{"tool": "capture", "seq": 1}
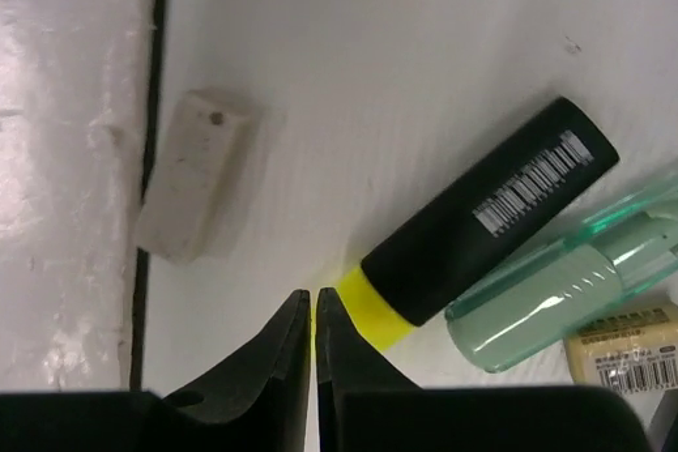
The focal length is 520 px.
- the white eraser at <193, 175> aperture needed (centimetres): 2.5
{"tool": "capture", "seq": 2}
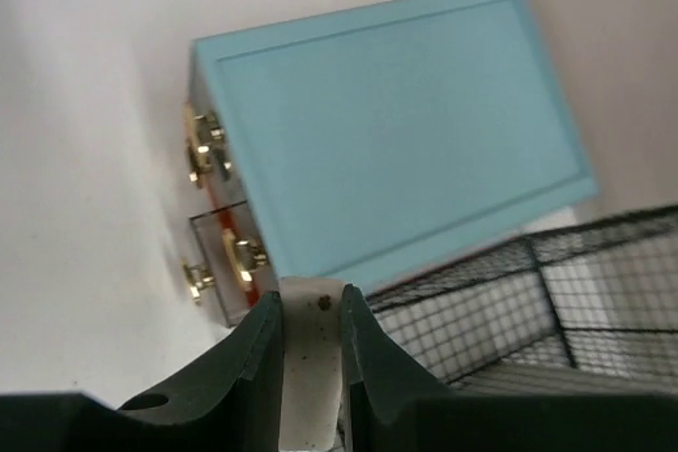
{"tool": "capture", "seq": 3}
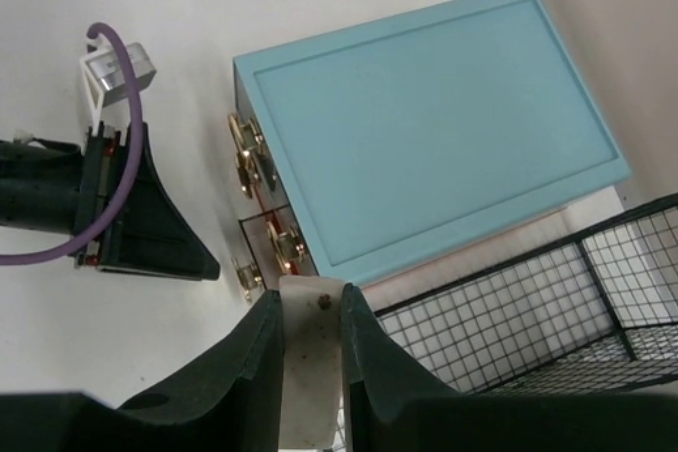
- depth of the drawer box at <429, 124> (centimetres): 33.7
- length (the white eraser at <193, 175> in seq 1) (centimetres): 5.7
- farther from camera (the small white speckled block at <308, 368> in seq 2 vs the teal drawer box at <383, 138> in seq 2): teal drawer box
